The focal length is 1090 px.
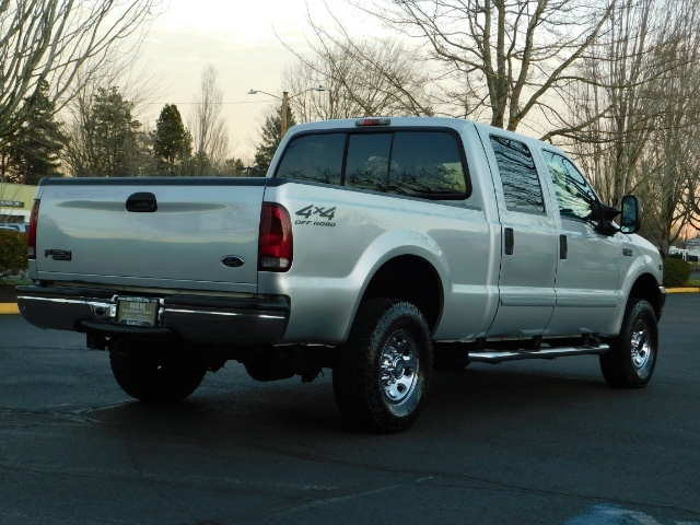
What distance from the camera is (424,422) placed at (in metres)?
7.32

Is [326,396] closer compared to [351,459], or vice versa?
[351,459]

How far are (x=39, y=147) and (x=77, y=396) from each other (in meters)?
67.9

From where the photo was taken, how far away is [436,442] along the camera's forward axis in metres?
6.59

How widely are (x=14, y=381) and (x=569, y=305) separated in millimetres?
4445

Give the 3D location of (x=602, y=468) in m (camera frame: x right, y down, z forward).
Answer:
(1.38, 1.13, 5.93)

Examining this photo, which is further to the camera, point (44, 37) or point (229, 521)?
point (44, 37)

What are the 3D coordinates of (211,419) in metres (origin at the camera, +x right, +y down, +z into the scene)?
(-0.91, 1.03, 7.12)

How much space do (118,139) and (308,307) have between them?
43861 mm

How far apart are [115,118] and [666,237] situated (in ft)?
79.5

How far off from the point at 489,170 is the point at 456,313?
116cm

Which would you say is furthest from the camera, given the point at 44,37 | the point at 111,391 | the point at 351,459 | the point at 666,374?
the point at 44,37

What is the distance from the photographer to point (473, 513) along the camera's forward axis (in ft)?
15.9

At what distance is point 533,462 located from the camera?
6.05 m

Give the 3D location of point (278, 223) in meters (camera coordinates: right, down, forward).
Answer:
(-0.39, -0.21, 5.88)

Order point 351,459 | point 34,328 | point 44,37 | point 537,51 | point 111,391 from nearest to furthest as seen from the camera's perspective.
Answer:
point 351,459, point 111,391, point 34,328, point 44,37, point 537,51

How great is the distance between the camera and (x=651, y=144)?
35844mm

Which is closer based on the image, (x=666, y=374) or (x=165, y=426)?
(x=165, y=426)

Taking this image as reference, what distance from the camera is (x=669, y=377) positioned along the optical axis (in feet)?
34.5

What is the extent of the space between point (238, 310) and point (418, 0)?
1819 cm

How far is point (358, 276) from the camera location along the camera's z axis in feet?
20.9

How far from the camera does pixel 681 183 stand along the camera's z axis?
4447 cm

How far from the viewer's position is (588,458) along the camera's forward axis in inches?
244
